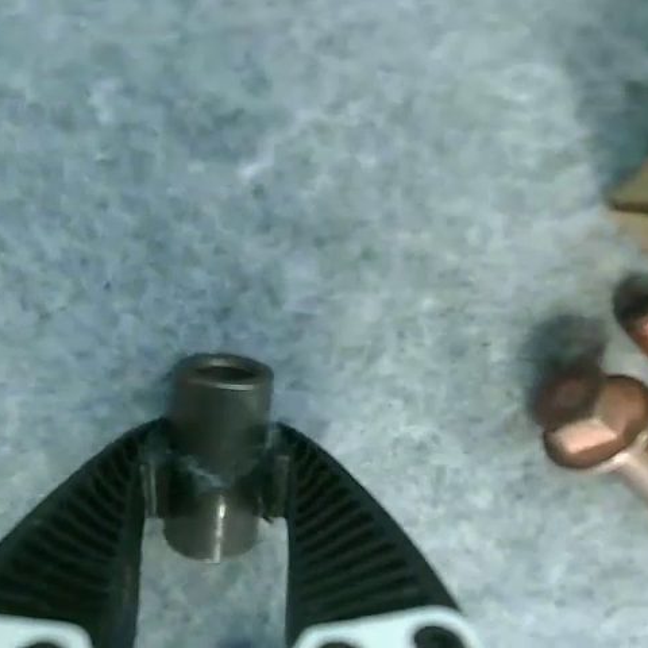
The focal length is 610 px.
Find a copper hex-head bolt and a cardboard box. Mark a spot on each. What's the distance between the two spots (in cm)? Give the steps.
Copper hex-head bolt: pixel (598, 417), depth ≈ 12.9 cm
Cardboard box: pixel (637, 201), depth ≈ 12.8 cm
Offset across the image ≈ 4.6 cm
Depth offset = 12.9 - 12.8 = 0.1 cm
Distance = √(offset across the image² + depth offset²) = √(4.6² + 0.1²) = 4.6 cm
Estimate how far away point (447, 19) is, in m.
0.128
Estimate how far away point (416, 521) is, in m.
0.154
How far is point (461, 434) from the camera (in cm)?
14.8
